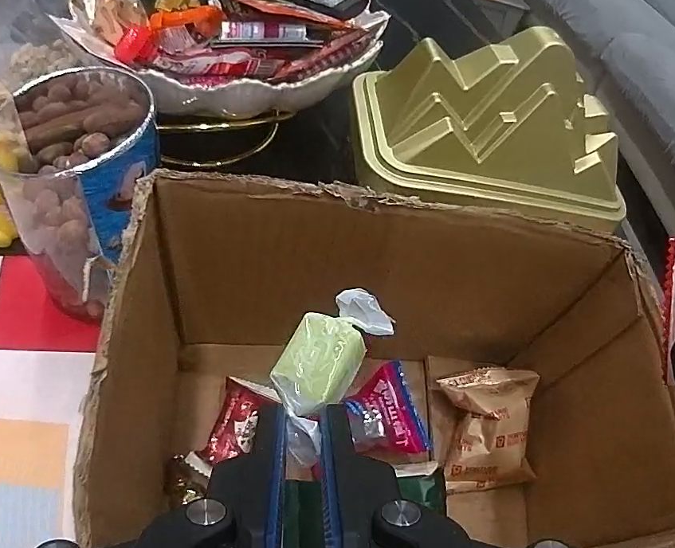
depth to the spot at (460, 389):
0.27 m
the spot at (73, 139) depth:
0.26 m
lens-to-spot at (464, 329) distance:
0.28 m
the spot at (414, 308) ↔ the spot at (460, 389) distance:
0.06 m
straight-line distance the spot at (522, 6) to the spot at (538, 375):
1.53 m
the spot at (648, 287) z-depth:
0.21 m
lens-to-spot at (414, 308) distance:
0.26 m
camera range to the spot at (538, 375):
0.28 m
